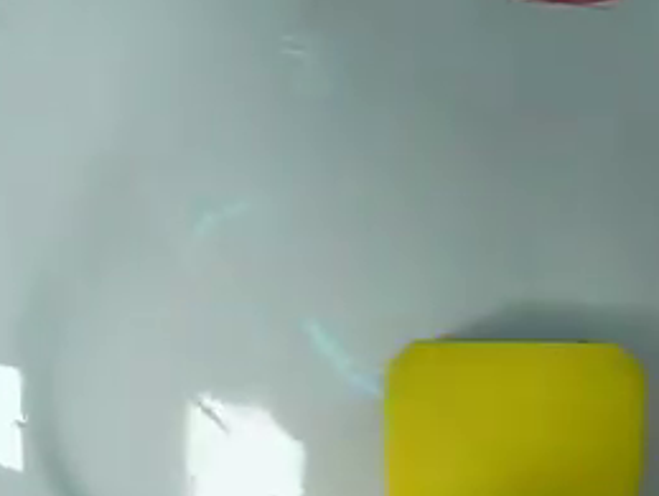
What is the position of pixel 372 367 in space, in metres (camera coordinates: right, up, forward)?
(0.010, -0.028, 0.126)

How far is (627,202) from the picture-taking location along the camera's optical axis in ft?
0.37

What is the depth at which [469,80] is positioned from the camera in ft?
0.44

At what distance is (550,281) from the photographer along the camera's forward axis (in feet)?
0.38

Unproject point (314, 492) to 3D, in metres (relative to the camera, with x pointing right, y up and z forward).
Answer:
(-0.006, -0.059, 0.125)

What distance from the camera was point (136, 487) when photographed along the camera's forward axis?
143mm

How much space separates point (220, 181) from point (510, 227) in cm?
8.1

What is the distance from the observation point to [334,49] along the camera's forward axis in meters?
0.15

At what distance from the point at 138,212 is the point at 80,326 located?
4.0 cm

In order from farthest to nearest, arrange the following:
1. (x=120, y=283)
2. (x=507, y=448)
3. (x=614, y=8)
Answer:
1. (x=120, y=283)
2. (x=614, y=8)
3. (x=507, y=448)

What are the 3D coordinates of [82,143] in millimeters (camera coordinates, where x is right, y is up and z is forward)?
(-91, 41, 178)

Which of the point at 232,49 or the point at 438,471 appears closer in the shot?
the point at 438,471

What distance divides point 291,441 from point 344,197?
0.06 metres

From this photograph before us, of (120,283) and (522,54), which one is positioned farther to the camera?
(120,283)

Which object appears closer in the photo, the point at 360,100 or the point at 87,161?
the point at 360,100

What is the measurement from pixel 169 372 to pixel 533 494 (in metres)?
0.10

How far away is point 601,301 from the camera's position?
0.11m

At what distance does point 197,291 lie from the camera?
0.15 metres

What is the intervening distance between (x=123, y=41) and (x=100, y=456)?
0.14 meters

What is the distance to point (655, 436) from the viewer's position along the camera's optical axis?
10.0cm

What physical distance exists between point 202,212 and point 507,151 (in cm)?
8.4

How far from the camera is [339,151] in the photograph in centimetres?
14.1

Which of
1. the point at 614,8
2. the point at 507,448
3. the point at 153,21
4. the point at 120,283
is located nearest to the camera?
the point at 507,448
